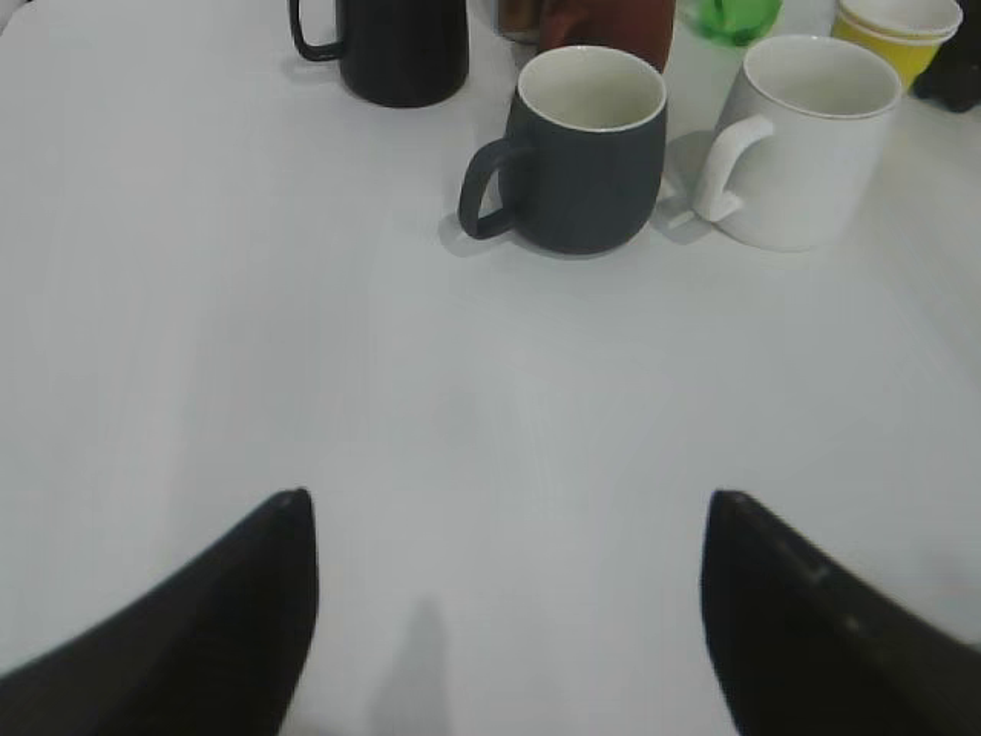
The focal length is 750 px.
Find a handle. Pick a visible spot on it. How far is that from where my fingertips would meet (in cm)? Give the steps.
Where the fingertips would meet: pixel (507, 564), depth ≈ 12.0 cm
Handle: pixel (716, 203), depth ≈ 40.9 cm
Forward = object depth - fingertip depth = 40.9 - 12.0 = 28.9 cm
Right of the fingertips ≈ 12.0 cm
Down from the fingertips ≈ -11.1 cm
Total distance = √(forward² + right² + down²) = √(28.9² + 12.0² + (-11.1)²) = 33.2 cm
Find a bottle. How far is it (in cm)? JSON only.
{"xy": [523, 23], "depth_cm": 56.8}
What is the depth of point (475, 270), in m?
0.413
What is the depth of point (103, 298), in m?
0.392
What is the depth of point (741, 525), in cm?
10.3
